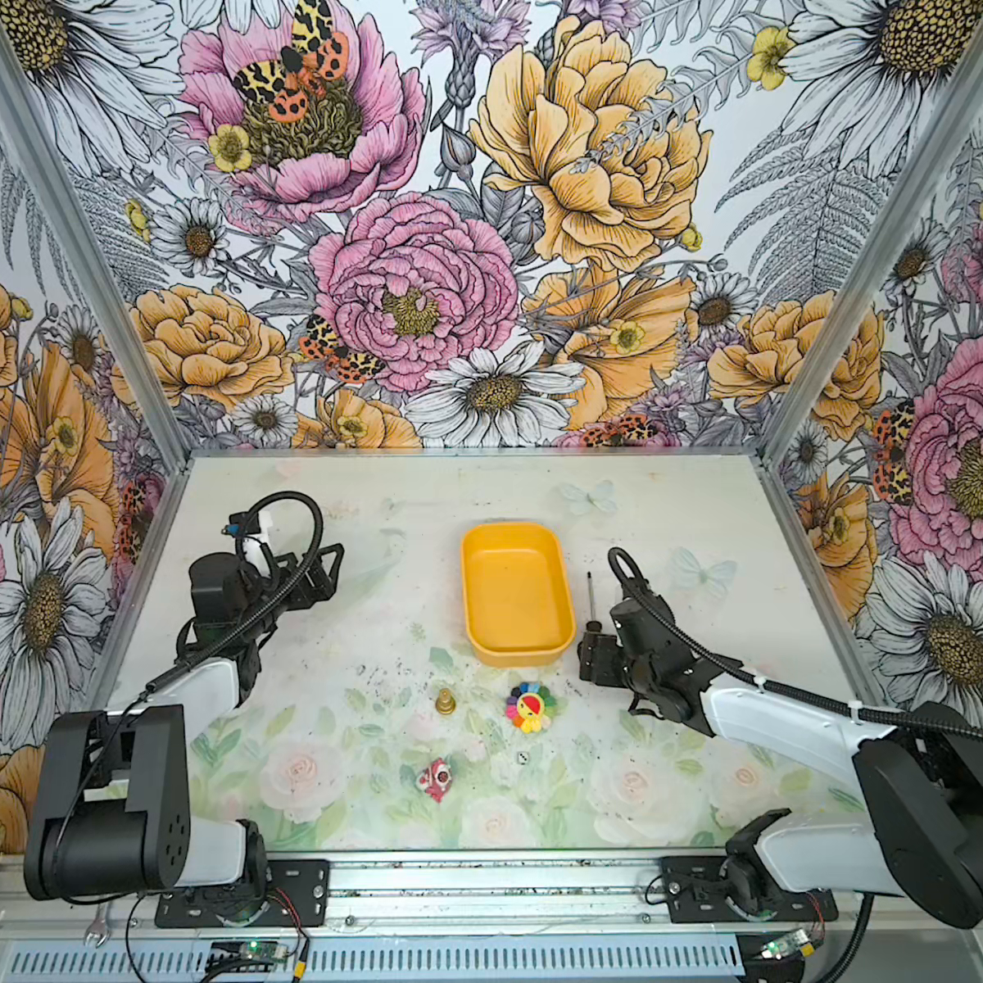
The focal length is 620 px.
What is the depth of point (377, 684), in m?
0.93
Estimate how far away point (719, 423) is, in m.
1.24
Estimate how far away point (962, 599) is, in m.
0.82
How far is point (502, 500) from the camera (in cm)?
116.4
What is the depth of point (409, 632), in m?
0.98
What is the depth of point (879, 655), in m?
0.98
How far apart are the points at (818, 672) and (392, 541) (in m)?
0.71
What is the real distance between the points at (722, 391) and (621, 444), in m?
0.21
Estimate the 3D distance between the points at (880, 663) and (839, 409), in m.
0.42
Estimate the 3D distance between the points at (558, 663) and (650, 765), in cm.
18.7
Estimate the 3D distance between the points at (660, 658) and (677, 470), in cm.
61.3
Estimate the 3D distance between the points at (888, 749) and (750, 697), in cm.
14.0
